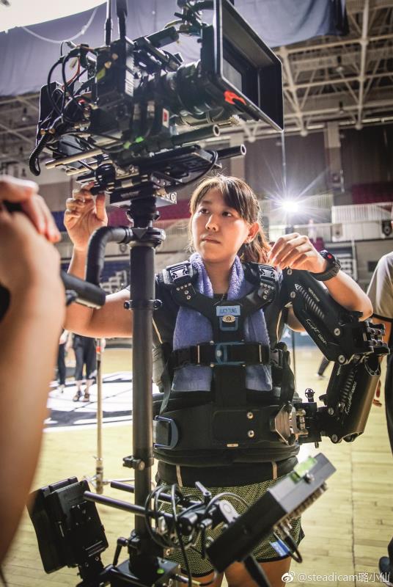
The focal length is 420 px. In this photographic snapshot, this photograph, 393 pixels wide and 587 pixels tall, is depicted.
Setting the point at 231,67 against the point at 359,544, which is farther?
the point at 359,544

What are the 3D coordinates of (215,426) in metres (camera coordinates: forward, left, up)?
(1.08, -0.05, -0.34)

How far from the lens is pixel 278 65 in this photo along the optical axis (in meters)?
0.96

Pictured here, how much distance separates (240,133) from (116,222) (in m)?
5.06

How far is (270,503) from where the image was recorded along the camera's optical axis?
572mm

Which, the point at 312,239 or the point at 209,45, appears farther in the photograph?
the point at 312,239

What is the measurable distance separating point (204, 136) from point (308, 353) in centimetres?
1085

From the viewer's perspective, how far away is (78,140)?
0.96 m

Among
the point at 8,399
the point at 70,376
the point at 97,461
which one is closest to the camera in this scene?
the point at 8,399

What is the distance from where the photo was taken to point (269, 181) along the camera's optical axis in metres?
14.2

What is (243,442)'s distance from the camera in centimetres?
108

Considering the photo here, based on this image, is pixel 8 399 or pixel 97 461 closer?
pixel 8 399

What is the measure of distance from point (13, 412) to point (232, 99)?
0.68 m

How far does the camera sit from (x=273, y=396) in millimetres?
1139

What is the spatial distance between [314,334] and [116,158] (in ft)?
2.24

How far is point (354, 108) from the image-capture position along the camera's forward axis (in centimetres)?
1282

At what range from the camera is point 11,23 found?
7.83ft

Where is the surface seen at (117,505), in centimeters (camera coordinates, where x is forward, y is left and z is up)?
(71, 13, -36)

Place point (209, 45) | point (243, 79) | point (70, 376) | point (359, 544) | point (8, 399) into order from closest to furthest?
point (8, 399)
point (209, 45)
point (243, 79)
point (359, 544)
point (70, 376)

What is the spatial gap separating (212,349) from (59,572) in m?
1.76

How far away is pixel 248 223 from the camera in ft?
4.41

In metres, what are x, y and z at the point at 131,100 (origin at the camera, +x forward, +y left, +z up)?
(0.82, 0.13, 0.37)

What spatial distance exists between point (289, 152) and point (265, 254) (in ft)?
44.5
